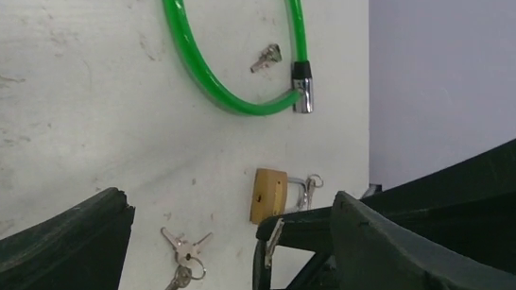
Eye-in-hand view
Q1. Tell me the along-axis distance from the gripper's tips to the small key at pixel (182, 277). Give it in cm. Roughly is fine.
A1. 5 centimetres

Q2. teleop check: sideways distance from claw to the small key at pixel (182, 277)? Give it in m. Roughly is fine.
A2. 0.04 metres to the left

